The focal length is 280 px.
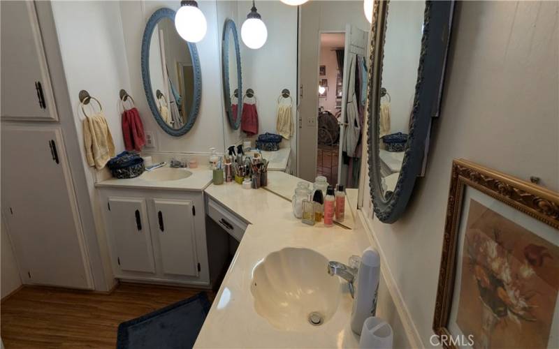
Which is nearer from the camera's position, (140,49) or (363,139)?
(363,139)

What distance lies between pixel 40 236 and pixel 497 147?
2.68 metres

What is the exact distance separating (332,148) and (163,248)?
1.46 m

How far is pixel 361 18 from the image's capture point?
1.31 metres

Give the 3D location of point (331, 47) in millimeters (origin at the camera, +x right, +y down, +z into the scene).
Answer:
(276, -677, 1499)

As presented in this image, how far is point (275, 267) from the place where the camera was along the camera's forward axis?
117cm

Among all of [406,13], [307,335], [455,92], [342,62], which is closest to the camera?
[455,92]

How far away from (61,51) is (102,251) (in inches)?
53.7

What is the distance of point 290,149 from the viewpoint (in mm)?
1944

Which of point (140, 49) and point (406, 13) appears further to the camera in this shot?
point (140, 49)

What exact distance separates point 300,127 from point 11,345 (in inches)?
87.9

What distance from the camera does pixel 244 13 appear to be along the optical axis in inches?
77.8

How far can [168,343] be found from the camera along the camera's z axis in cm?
170

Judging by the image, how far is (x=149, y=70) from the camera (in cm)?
220

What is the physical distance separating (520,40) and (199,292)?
232cm

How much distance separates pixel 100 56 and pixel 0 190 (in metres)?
1.17

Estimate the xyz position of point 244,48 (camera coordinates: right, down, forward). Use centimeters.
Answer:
(-25, -91, 203)

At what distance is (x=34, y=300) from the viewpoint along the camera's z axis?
210 cm

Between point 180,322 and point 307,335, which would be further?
point 180,322

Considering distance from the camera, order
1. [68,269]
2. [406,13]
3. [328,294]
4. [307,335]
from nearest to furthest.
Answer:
[406,13], [307,335], [328,294], [68,269]

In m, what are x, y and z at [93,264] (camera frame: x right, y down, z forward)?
(-1.38, 0.67, 2.10)

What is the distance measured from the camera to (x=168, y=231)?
206cm

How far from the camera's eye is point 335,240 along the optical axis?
127cm
